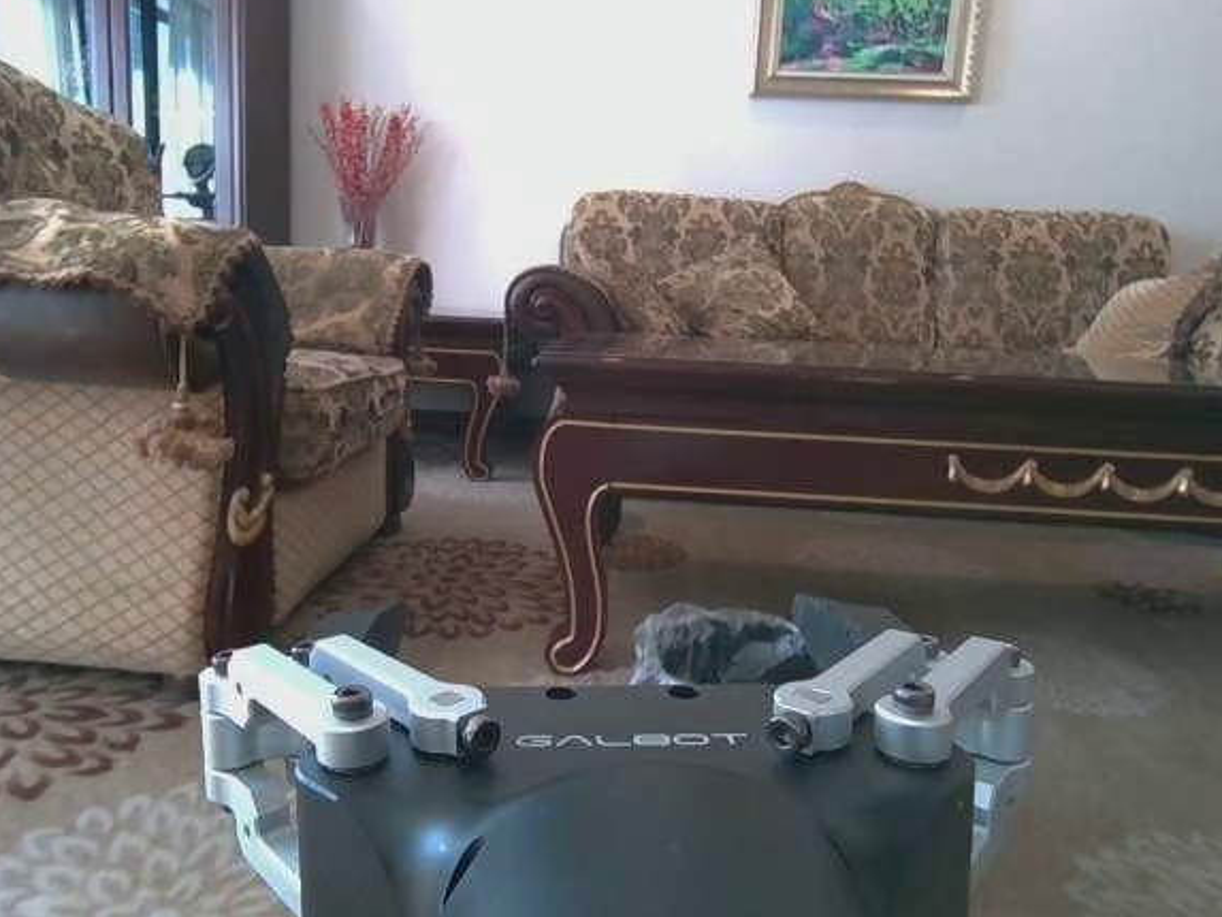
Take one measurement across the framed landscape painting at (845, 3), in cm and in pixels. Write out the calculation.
True size ~ 76.6 cm
Edge pixels: (762, 1), (981, 7)
Apparent size = sqrt((981 - 762)**2 + (7 - 1)**2) = 219 px
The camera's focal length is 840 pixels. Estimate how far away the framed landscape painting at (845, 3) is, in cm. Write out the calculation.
Distance = focal length * true size / apparent size = 840 * 76.6 / 219 = 293.8 cm
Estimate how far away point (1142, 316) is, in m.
2.434
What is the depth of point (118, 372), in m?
0.980
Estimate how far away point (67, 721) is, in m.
1.089
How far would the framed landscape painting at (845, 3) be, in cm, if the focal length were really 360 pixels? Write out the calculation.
Distance = focal length * true size / apparent size = 360 * 76.6 / 219 = 125.9 cm
